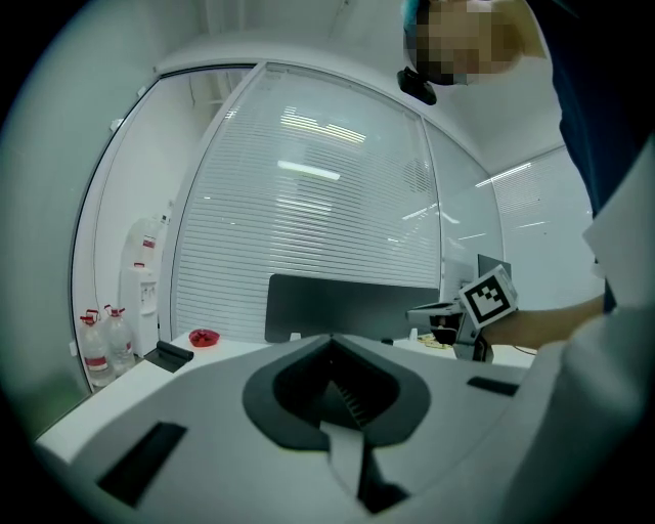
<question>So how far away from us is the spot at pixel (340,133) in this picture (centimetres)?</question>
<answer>About 65.8 centimetres</answer>
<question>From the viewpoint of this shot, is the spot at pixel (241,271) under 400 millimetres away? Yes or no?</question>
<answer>No</answer>
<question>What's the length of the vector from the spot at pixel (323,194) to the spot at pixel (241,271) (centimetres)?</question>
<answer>About 43.9 centimetres</answer>
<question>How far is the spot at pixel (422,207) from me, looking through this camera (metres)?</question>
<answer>About 0.761 metres</answer>
